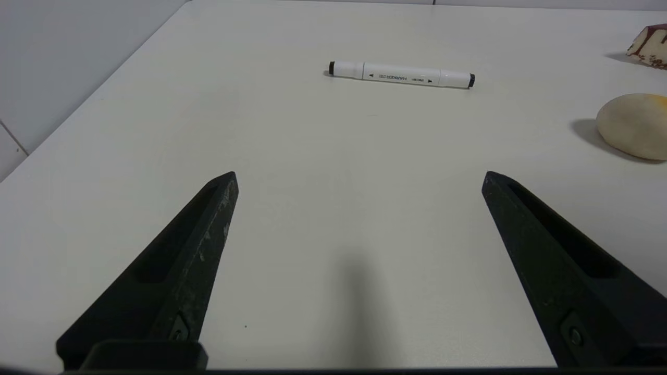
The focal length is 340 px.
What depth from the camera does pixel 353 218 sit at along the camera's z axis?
8.93 inches

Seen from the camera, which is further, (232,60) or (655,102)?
(232,60)

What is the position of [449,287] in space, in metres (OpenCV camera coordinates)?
(0.069, 0.059, 0.193)

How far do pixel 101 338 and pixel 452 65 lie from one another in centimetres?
41.1

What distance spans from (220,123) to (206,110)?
2.8 cm

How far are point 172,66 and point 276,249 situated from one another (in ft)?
0.911

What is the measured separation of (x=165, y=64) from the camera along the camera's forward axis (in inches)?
14.87

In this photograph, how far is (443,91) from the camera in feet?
1.125

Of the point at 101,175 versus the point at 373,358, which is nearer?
the point at 373,358

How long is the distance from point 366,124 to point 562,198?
6.36 inches

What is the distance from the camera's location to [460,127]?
0.300 metres

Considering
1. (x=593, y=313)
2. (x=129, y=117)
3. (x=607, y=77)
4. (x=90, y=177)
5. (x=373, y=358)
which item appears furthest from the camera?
(x=607, y=77)

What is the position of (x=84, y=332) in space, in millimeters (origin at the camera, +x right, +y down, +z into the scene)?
(-46, 27, 62)

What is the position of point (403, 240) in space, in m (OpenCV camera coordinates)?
(0.046, 0.036, 0.214)

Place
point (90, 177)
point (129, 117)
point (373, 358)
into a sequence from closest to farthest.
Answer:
1. point (373, 358)
2. point (90, 177)
3. point (129, 117)

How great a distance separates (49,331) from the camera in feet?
0.567

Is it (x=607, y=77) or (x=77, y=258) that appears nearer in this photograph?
(x=77, y=258)

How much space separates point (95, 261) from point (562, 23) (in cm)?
63.2

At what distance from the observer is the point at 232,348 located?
169 millimetres

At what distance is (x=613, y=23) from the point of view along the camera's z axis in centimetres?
49.4

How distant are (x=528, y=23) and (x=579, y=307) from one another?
21.47 inches

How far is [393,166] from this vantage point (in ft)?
0.860

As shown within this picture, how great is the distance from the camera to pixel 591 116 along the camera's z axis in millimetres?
317
